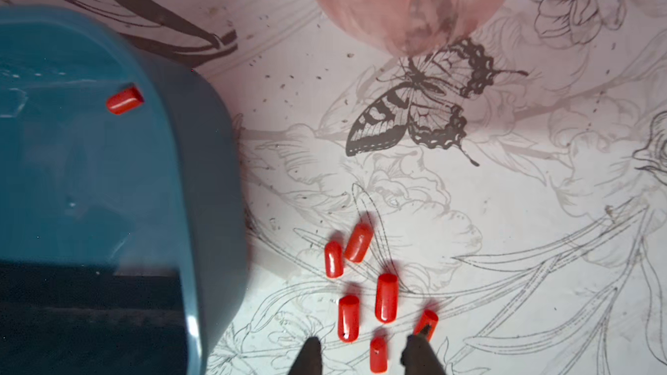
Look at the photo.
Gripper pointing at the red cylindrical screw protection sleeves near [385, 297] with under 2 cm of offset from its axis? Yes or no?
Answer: no
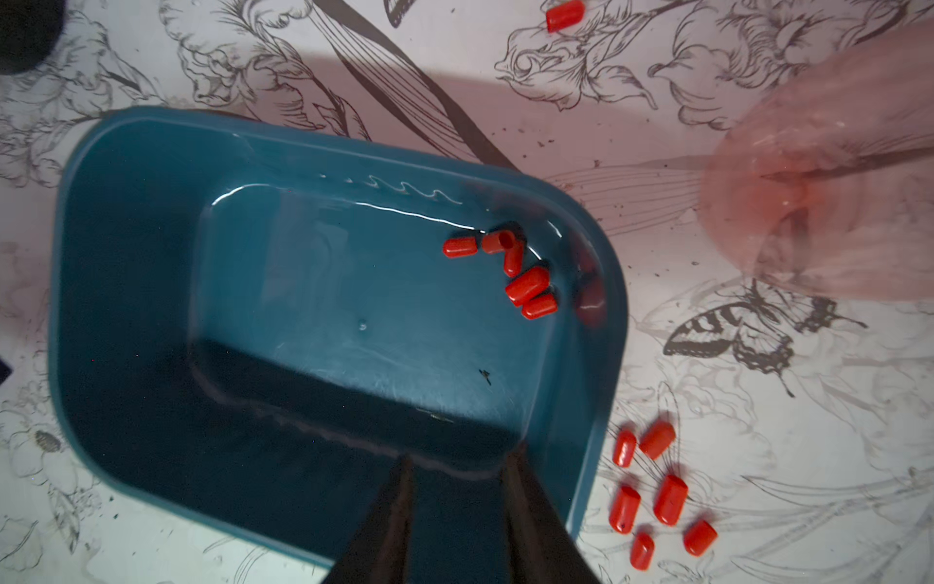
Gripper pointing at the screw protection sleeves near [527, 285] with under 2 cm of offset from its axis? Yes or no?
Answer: no
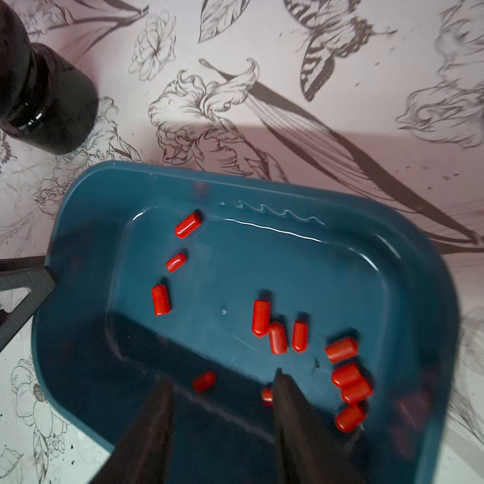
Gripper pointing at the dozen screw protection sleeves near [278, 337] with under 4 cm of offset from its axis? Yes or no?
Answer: no
